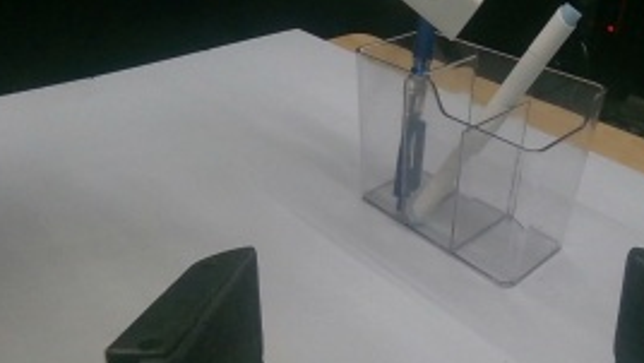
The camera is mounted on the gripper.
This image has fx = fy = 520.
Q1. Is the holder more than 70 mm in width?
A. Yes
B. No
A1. A

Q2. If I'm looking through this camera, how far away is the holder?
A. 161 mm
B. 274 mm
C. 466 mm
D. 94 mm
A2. B

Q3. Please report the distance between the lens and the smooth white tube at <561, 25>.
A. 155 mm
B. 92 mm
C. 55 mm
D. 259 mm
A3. D

